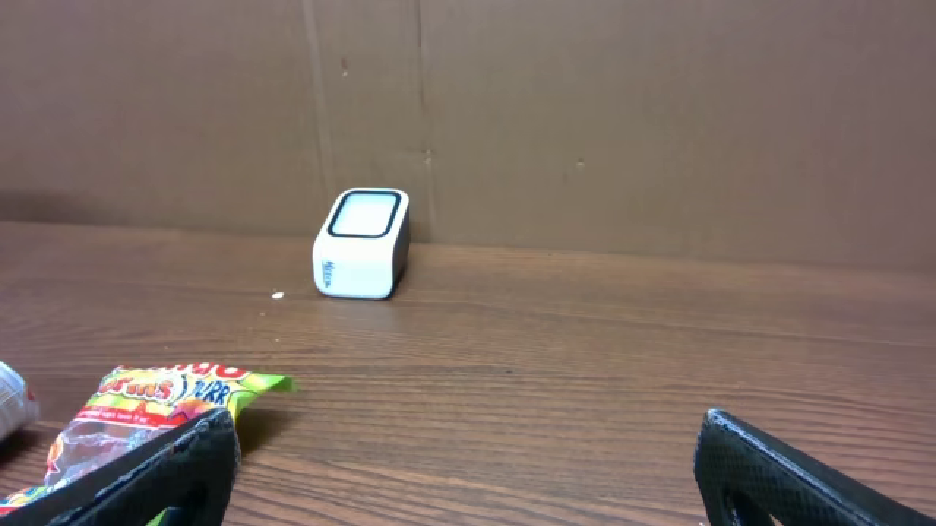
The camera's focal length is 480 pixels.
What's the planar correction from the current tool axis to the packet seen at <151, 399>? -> 207 mm left, 141 mm down
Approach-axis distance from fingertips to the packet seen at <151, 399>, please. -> ~171 mm
